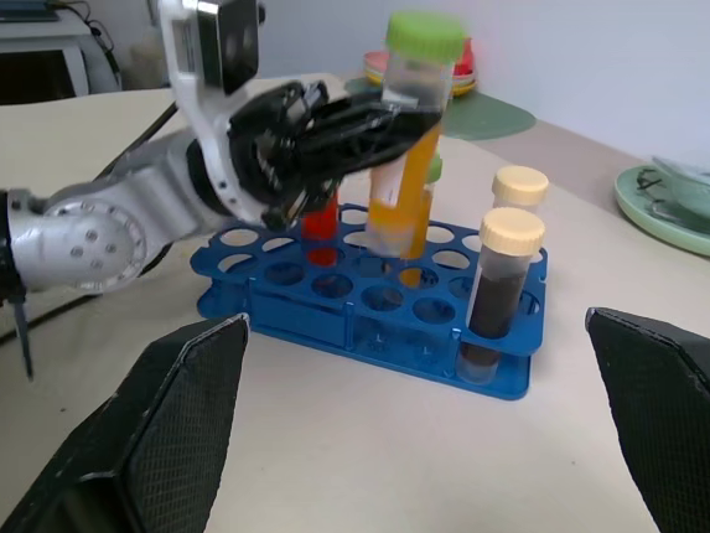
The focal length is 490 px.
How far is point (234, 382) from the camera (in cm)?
9.4
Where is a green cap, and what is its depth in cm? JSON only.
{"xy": [423, 36], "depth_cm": 22.6}
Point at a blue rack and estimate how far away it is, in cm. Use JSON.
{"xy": [351, 309], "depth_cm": 31.1}
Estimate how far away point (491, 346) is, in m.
0.280
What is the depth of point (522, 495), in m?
0.263
